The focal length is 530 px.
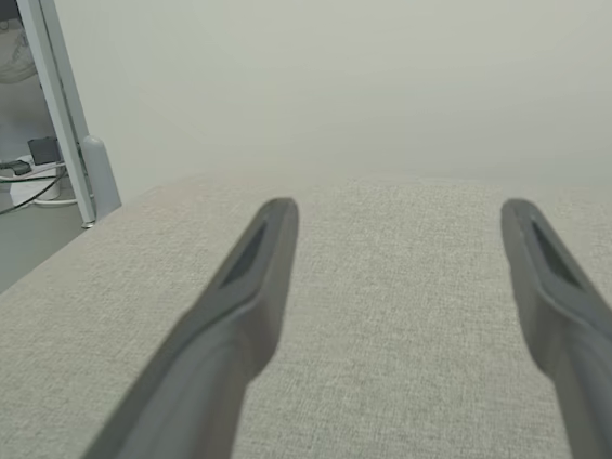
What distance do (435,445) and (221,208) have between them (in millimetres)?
279

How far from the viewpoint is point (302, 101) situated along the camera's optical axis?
78.2 centimetres

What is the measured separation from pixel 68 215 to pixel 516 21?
3.413ft

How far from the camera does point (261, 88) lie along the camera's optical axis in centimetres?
79.7

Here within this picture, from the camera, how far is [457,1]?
0.62 metres

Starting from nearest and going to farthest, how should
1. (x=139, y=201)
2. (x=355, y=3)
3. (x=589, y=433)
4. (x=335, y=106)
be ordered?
(x=589, y=433)
(x=139, y=201)
(x=355, y=3)
(x=335, y=106)

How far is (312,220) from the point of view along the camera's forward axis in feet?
1.34

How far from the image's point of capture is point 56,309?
1.214 ft

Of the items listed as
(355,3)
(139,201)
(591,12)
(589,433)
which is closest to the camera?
(589,433)

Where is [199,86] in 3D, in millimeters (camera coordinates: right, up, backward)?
(-158, 219, -835)

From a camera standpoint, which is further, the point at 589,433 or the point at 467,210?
the point at 467,210

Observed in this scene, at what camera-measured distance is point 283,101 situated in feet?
2.61

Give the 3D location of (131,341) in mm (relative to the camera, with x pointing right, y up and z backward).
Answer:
(-93, -61, -321)

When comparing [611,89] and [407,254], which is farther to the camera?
[611,89]

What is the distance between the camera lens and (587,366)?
0.07 meters

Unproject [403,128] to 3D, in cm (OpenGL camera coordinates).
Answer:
(14.0, 14.5, -74.4)

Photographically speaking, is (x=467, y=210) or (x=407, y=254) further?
(x=467, y=210)

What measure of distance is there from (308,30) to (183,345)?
703 mm

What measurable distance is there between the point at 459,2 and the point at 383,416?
55.2 centimetres

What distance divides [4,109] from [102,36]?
1182mm

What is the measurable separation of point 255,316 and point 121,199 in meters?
0.99

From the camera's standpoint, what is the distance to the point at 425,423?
0.24m

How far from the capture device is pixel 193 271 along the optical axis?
0.37 metres
